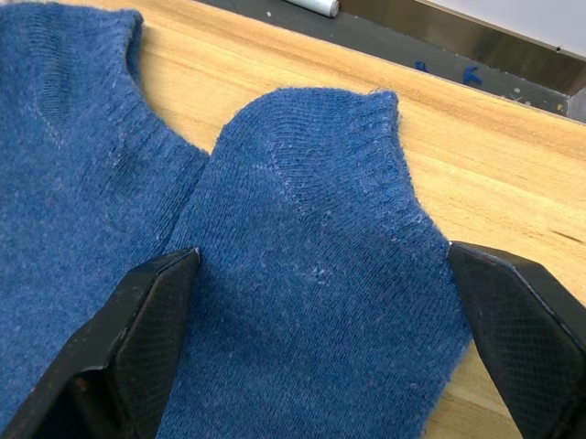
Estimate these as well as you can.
Calculate the distance from point (244,384) to point (37,65). [centimetres]

12.6 cm

Where along the depth axis is point (244,384), counting from the camera? [centimetres]

9.7 cm

Between point (477,332) and point (37,65), what's closest to the camera?

Point (477,332)

Which of these is closer to the viewer: point (453,310) or point (428,112)?

Point (453,310)

